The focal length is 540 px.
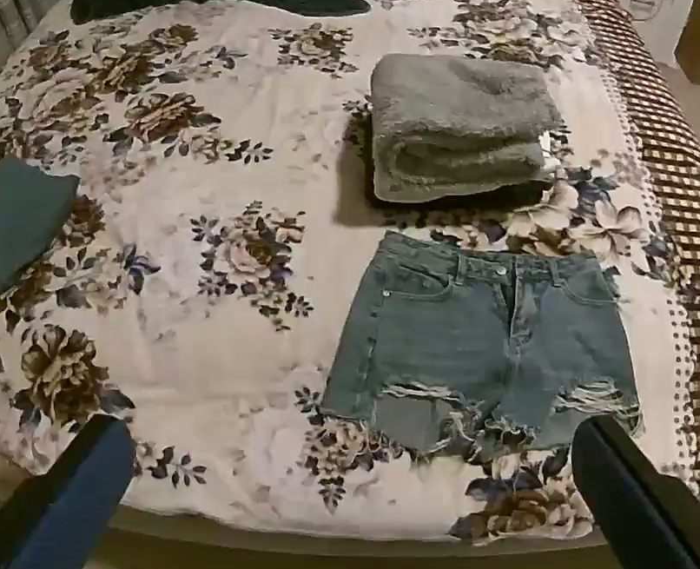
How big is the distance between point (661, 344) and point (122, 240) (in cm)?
99.1

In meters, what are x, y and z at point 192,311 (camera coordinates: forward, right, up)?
(0.878, -0.266, -0.047)

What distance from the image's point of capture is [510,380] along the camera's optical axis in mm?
784

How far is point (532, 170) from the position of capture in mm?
841

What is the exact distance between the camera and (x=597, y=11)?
133.2 centimetres

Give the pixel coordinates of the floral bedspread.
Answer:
(208, 124)

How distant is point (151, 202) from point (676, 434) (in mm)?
1046

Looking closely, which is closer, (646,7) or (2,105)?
(2,105)

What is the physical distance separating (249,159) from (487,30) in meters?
0.739

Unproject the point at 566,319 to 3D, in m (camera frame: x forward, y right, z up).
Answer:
(0.824, 0.354, -0.060)

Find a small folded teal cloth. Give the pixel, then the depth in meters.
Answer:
(12, 220), 0.940 meters

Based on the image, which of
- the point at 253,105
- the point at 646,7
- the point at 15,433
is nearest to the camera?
the point at 15,433

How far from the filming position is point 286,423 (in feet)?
2.611

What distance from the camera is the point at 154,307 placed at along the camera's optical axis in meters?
0.881

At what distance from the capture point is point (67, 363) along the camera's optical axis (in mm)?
837

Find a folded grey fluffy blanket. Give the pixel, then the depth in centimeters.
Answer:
(464, 129), 79.1 centimeters

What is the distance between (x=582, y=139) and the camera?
1029 mm

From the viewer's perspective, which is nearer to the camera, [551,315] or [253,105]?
[551,315]

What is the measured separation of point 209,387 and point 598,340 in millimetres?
632

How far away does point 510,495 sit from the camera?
28.75 inches

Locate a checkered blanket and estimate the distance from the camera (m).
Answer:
[694,228], 0.890 m
